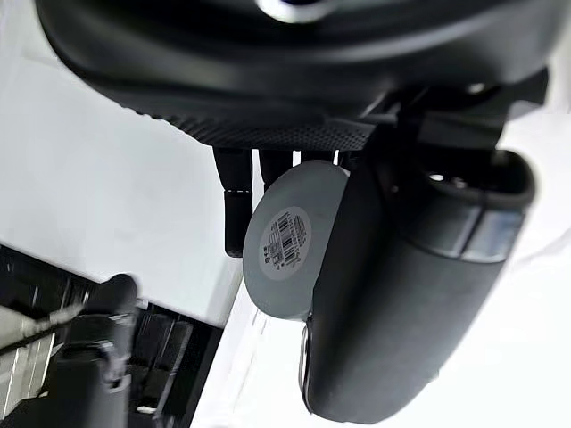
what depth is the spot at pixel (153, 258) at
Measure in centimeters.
61.1
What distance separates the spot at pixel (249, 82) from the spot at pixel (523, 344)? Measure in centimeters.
77.6
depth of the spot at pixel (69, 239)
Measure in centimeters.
62.5
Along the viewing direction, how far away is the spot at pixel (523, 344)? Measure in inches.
22.6
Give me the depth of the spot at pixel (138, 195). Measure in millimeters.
604
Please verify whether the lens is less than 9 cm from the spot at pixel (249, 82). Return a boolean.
true
